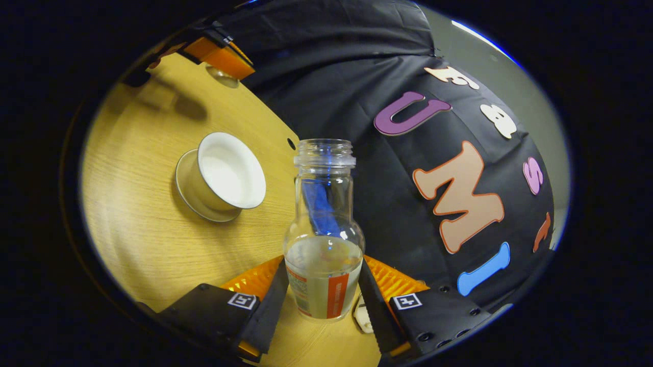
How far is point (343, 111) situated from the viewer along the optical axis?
70.4 cm

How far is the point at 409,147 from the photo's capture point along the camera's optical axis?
54.2 cm

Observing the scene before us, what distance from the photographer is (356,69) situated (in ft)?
2.26

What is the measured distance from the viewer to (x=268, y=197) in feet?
0.98

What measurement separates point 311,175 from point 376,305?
0.10m

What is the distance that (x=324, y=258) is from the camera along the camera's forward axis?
96 millimetres

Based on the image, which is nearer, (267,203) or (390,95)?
(267,203)

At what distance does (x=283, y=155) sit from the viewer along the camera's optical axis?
47.3 cm

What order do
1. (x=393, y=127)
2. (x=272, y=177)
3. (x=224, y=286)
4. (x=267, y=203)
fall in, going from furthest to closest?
(x=393, y=127) > (x=272, y=177) > (x=267, y=203) > (x=224, y=286)

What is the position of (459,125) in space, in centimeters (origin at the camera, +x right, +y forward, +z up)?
(56.9, 47.8, 30.2)

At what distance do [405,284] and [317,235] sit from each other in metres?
0.07

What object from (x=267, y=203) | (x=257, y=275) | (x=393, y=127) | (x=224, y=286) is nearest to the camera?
(x=224, y=286)

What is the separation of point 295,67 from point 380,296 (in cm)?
98.4

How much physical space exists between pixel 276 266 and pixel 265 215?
0.16 metres

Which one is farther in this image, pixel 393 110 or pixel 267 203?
pixel 393 110

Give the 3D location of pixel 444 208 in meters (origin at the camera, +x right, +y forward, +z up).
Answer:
(0.396, 0.446, -0.081)

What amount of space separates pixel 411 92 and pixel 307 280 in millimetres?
910

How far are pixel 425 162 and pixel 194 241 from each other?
2.115 feet

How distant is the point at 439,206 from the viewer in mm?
455

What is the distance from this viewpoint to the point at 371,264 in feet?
0.40

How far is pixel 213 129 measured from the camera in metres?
0.20

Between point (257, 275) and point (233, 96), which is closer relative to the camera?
point (257, 275)

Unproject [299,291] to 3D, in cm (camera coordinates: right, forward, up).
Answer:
(-2.2, 10.4, -9.4)
